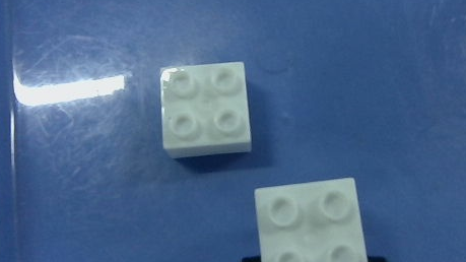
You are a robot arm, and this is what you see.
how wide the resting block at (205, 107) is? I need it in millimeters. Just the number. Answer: 31
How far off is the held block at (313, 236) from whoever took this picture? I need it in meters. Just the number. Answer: 0.143
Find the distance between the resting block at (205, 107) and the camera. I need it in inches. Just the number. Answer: 6.8
